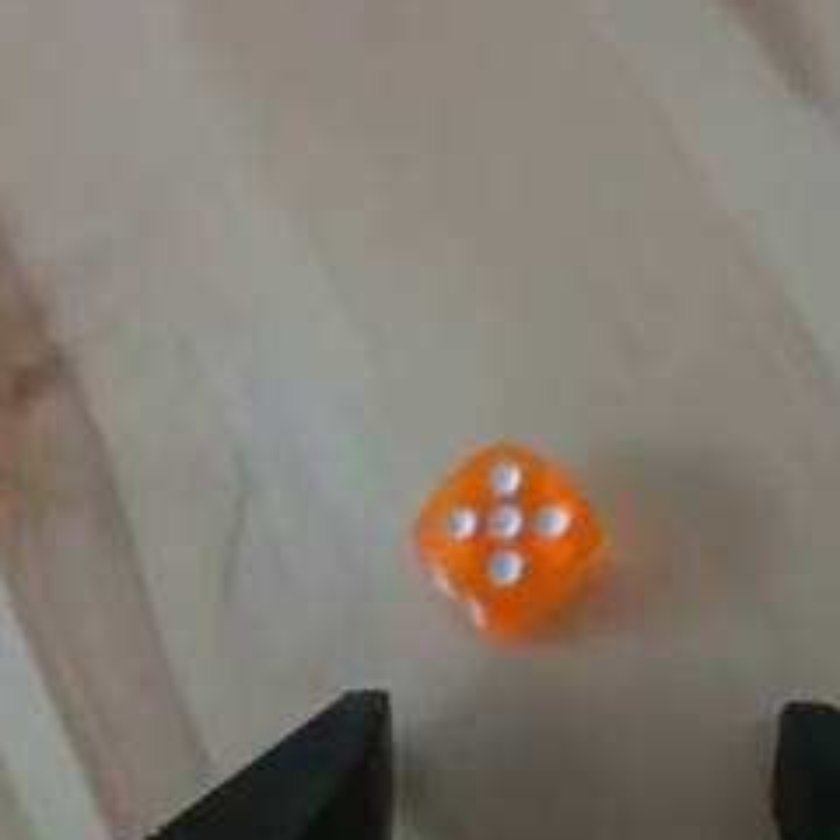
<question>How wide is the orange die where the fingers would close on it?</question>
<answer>approx. 0.017 metres</answer>
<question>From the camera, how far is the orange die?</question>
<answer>approx. 0.111 metres</answer>
